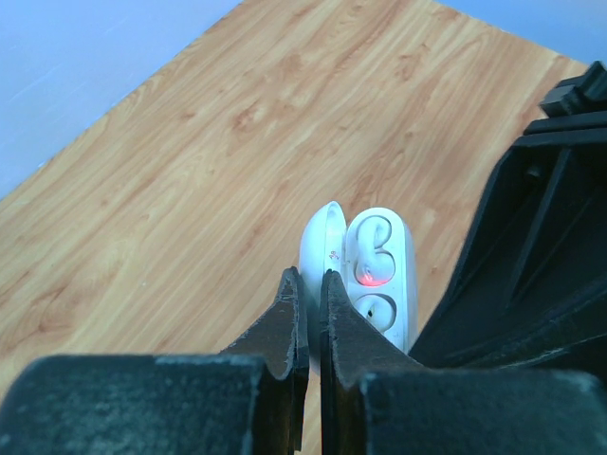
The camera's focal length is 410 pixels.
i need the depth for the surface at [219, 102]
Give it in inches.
21.1 inches
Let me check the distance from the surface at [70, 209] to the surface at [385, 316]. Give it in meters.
0.433 meters
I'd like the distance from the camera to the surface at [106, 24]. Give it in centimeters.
46.9 centimeters
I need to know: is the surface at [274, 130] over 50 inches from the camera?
no
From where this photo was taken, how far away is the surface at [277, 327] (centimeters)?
9.3 centimeters
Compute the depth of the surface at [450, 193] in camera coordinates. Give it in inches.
18.5 inches
